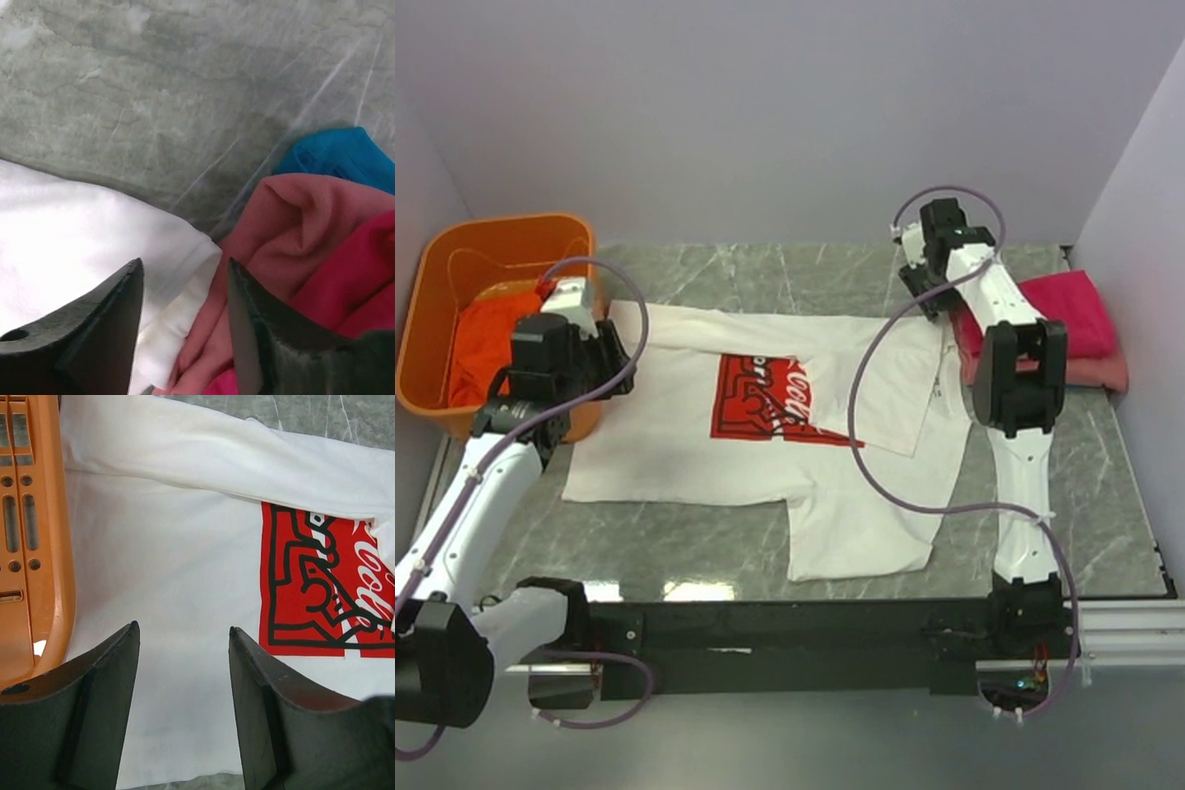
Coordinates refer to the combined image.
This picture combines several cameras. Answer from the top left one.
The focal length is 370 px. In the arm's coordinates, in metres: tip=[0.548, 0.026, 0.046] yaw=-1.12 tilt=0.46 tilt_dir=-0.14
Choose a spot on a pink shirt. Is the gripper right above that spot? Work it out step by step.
Pink shirt: pixel (292, 224)
Where the gripper would land: (179, 257)
Offset right in the picture ≈ 0.044 m
Offset up in the picture ≈ 0.017 m
Picture right, in the arm's axes = (cos(yaw), sin(yaw)) = (cos(-1.12), sin(-1.12)) = (0.436, -0.900)
Picture up, in the arm's axes = (-sin(yaw), cos(yaw)) = (0.900, 0.436)
Move = offset right * picture right + offset up * picture up = 0.044 * (0.436, -0.900) + 0.017 * (0.900, 0.436) = (0.034, -0.032) m
Goal = tip + move = (0.548, 0.026) + (0.034, -0.032) = (0.582, -0.006) m
Distance to move = sqrt(0.034^2 + (-0.032)^2) = 0.047 m
Lined up (within 0.02 m)? 0.047 >= 0.02, so no
